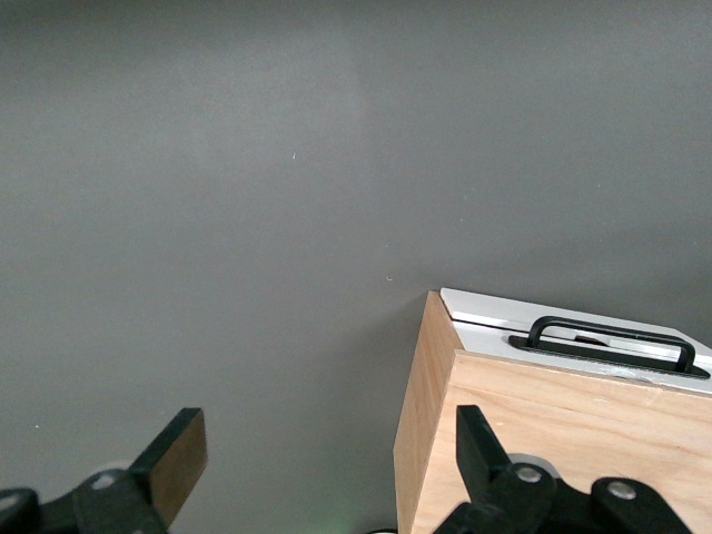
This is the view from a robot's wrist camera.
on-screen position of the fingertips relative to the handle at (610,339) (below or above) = below
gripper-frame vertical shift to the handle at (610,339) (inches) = 1.5 down
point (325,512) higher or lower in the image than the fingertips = lower
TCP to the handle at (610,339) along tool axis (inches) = 11.7
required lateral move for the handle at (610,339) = right
